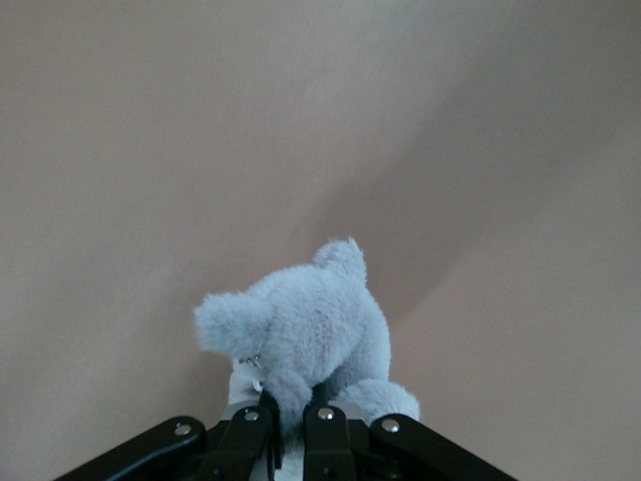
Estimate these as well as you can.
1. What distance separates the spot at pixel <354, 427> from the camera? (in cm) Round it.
Its depth is about 12 centimeters.
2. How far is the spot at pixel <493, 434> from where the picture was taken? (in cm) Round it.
Maybe 28 centimeters.
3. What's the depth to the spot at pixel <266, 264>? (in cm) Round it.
25 centimeters from the camera.
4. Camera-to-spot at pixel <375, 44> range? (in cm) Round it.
23 centimeters.
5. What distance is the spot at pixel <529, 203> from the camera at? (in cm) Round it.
I'd estimate 26 centimeters.
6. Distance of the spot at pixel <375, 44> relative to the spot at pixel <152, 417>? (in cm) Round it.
Best guess: 28 centimeters.
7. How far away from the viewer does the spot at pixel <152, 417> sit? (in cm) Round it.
It's roughly 26 centimeters from the lens.
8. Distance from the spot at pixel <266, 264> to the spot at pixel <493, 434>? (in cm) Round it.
It comes to 21 centimeters.
